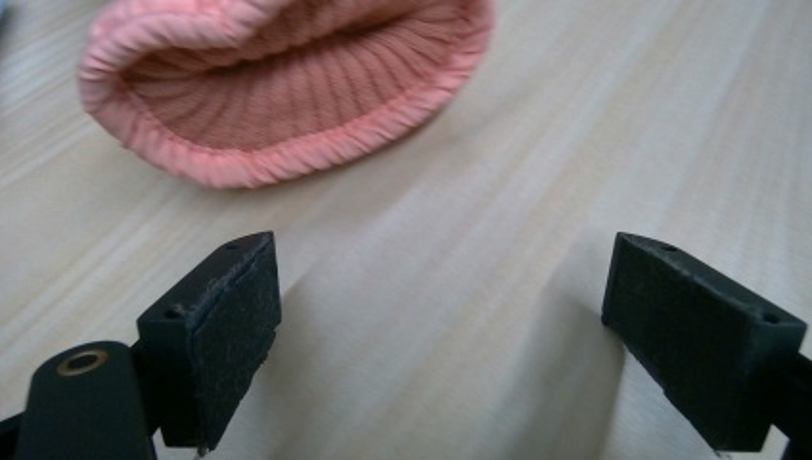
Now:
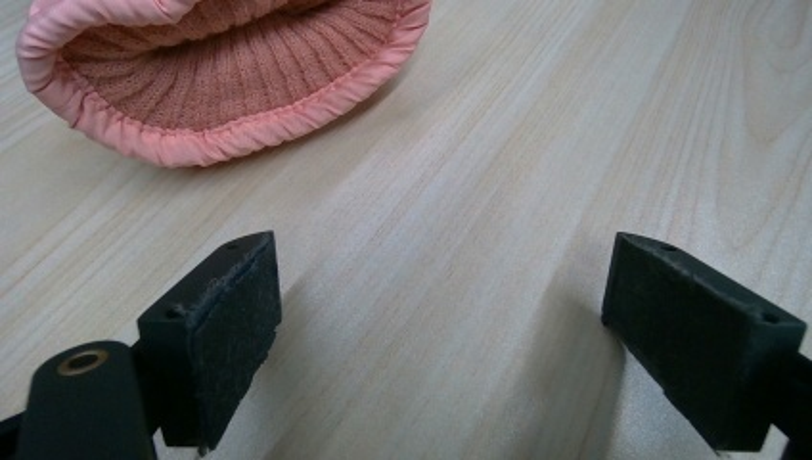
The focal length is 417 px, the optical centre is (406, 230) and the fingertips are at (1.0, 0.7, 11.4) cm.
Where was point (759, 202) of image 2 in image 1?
out of view
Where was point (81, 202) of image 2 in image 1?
[124, 217]
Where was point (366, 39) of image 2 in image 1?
[422, 61]
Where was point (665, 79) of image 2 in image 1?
[729, 111]
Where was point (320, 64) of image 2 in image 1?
[374, 86]
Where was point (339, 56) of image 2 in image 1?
[394, 78]
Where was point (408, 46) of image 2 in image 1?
[466, 71]
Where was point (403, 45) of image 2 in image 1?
[460, 69]
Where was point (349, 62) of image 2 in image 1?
[403, 84]
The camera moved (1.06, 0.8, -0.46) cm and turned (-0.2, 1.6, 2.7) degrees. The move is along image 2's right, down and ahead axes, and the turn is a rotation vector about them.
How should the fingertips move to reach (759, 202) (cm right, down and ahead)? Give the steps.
Match in image 1: out of view, so can't triangulate
Depth by eye ≈ 12.1 cm
Right of the camera ≈ 10.4 cm
Down from the camera ≈ -0.8 cm
From the fingertips = (right, down, depth) - fingertips = (10.4, -0.8, 12.1) - (1.0, 0.7, 11.4) = (9.4, -1.5, 0.7) cm
Between the fingers? no
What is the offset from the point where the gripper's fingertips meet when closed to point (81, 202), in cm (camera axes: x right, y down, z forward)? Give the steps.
Match in image 1: (124, 217)
Lens distortion: small
With the camera's turn undone = (124, 217) rotated by (0.2, -1.6, -2.7) degrees = (106, 229)
Disparity in y = 229 - 202 = 27 px
Pixels from centre = 229 - 230 = -1 px
Depth = (focal length × move down - pixels from centre × move ahead) / disparity = (417 × 0.8 - (-1) × (-0.46)) / 27 = (333.6 - 0.46) / 27 = 333.14 / 27 = 12.3 cm
Right of the camera = (x - centre x) × depth / focal length = (81 - 406) × 12.3 / 417 = -9.6 cm
Down from the camera = (y - centre y) × depth / focal length = (202 - 230) × 12.3 / 417 = -0.8 cm
From the fingertips = (right, down, depth) - fingertips = (-9.6, -0.8, 12.3) - (1.0, 0.7, 11.4) = (-10.6, -1.5, 0.9) cm
Between the fingers? no
